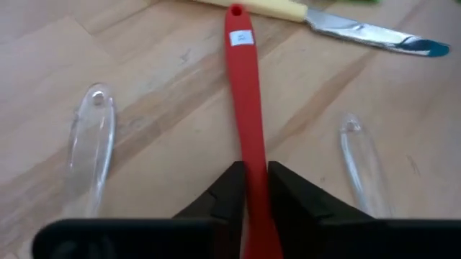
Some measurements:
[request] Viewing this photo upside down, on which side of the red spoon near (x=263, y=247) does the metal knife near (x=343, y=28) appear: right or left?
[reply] left
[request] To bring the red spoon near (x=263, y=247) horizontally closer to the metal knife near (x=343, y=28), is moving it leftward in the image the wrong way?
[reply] yes
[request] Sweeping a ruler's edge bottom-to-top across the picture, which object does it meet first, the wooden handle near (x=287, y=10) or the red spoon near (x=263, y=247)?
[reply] the red spoon
